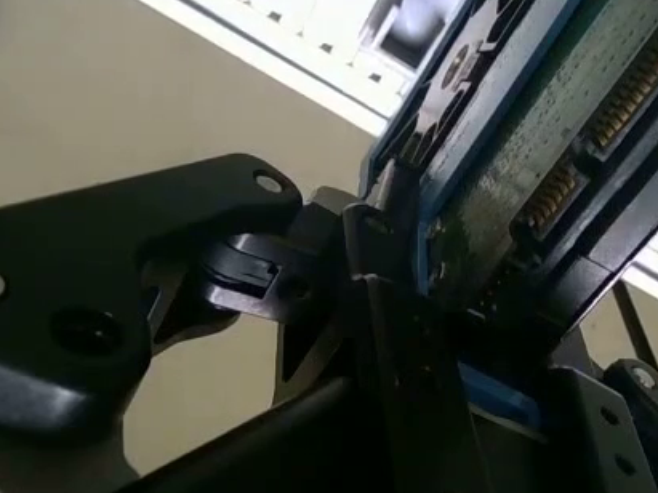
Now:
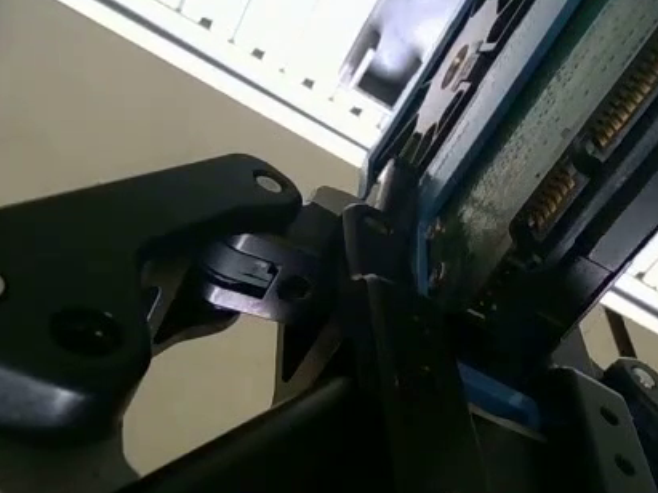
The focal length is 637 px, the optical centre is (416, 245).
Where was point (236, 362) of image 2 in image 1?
[240, 355]
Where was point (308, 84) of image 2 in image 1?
[326, 48]
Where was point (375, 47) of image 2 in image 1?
[398, 6]
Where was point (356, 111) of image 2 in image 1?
[375, 77]
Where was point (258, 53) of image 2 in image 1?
[275, 16]
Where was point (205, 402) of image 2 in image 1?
[209, 396]
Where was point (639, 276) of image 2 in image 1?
out of view
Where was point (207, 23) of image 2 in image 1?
out of view
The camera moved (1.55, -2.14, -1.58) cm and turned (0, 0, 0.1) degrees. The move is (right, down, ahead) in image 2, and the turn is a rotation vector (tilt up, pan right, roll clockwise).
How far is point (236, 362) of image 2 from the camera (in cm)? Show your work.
Match in image 1: (240, 355)
Lens distortion: small
Without the rotation = (240, 355) rotated by (0, 0, -0.1) degrees = (240, 355)
Shift in y = 355 - 362 = -7 px, too small to triangulate
Estimated depth ≈ 169.3 cm
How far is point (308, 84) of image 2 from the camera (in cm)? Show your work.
Match in image 1: (326, 48)
Lens distortion: small
Without the rotation = (326, 48) rotated by (0, 0, -0.1) degrees = (326, 48)
Shift in y = 48 - 84 = -36 px
Pixels from centre = 48 - 245 = -197 px
Depth = (focal length * move down - pixels from centre * move ahead) / shift = (637 * (-2.14) - (-197) * (-1.58)) / (-36) = (-1363.18 - 311.26) / (-36) = -1674.44 / (-36) = 46.5 cm
